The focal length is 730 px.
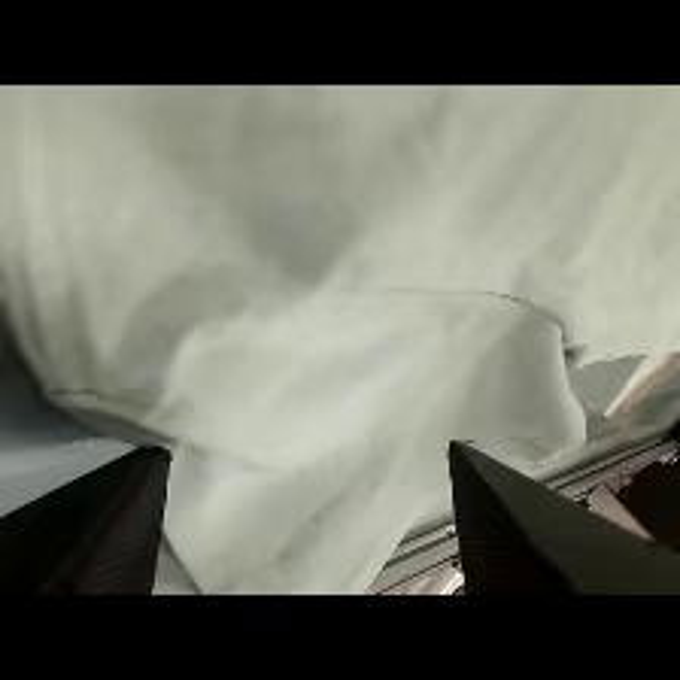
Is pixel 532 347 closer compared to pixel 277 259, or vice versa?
pixel 277 259

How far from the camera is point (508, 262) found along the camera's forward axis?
0.743ft

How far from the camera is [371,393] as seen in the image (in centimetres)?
23.3

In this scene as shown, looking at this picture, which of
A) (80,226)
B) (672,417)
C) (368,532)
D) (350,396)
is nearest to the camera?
(80,226)

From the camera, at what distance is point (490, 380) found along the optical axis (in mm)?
283

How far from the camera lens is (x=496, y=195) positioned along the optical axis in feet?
0.643

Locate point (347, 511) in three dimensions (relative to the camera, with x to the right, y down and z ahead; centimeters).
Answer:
(1.2, 6.3, 28.7)

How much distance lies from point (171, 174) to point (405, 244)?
75mm

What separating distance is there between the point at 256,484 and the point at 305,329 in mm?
66

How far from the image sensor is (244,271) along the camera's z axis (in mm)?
158

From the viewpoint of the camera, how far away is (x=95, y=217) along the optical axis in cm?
12.7

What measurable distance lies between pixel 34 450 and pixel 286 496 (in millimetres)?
108

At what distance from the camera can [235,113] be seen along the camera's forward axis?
5.09 inches

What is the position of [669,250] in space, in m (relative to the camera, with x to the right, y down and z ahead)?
(0.145, -0.042, 0.300)

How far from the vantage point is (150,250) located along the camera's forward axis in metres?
0.139

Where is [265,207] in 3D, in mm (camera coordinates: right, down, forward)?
(-10, -29, 149)

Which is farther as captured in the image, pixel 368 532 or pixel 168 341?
pixel 368 532

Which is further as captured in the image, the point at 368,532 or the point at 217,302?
the point at 368,532

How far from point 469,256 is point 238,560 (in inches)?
5.30

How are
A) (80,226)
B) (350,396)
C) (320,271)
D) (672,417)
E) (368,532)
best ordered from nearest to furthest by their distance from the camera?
(80,226) → (320,271) → (350,396) → (368,532) → (672,417)

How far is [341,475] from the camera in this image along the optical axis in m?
0.263

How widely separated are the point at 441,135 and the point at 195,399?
8.5cm

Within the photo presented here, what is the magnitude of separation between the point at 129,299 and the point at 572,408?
27.9cm
